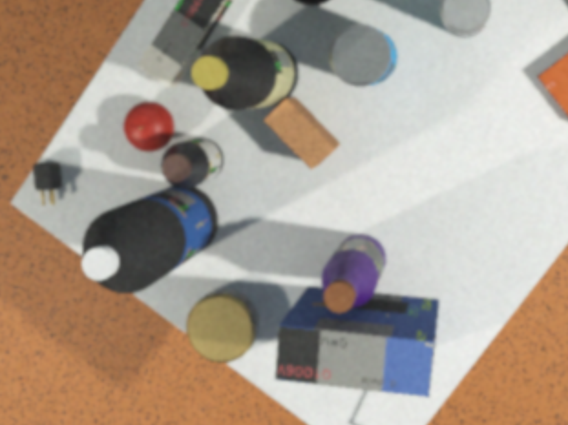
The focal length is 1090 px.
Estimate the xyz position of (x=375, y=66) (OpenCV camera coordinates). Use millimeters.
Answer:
(96, -154, 1141)

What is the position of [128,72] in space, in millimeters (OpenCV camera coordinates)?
(-187, -170, 1312)

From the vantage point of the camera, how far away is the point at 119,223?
1.068 m

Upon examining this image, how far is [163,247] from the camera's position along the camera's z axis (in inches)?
42.73

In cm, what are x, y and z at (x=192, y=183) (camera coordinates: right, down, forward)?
(-10.2, -3.3, 121.9)

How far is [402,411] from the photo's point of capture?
4.292 feet

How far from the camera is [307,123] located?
1208mm

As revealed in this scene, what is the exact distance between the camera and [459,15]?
110.8 cm

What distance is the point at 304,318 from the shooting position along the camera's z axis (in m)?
1.140

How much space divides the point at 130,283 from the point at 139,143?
246mm

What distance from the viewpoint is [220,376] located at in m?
2.114

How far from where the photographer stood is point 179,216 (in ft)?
3.833

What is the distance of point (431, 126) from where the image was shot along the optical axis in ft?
4.133
